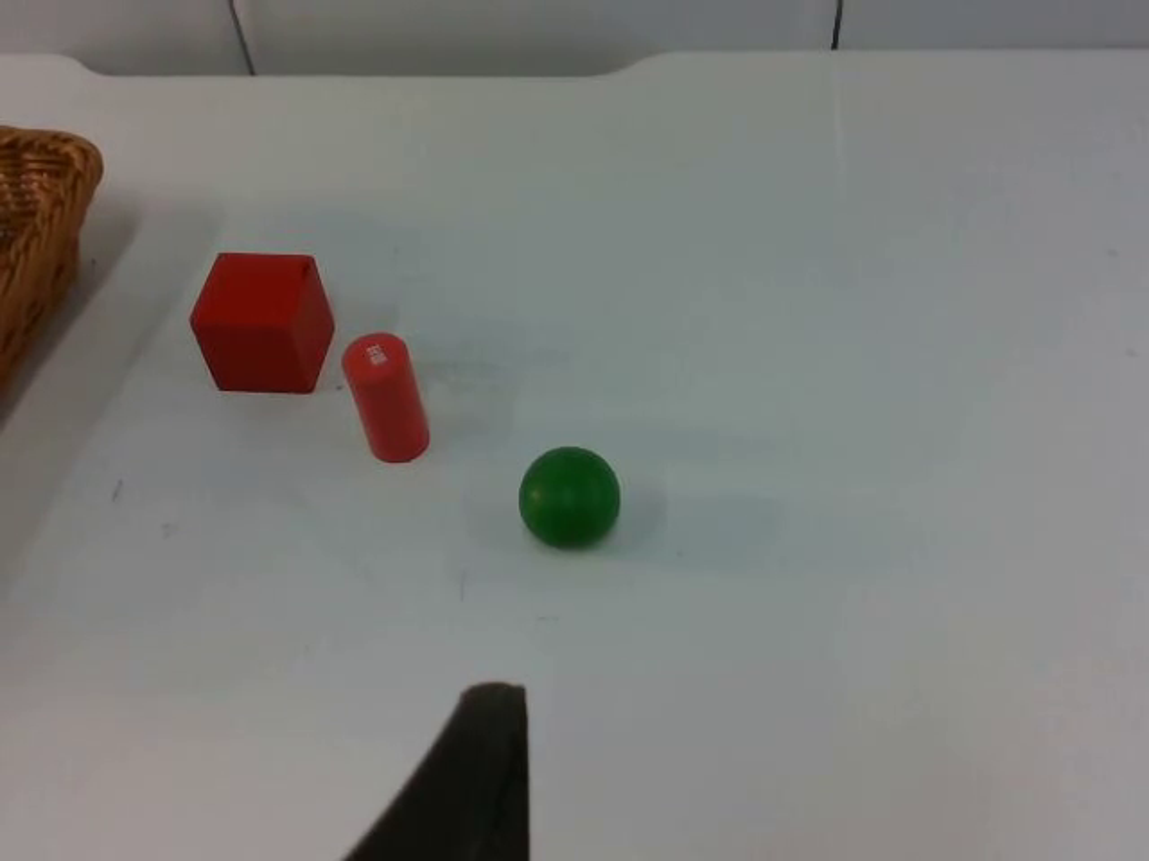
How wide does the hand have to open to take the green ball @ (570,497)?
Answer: 4.3 centimetres
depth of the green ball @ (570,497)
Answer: 45.5 centimetres
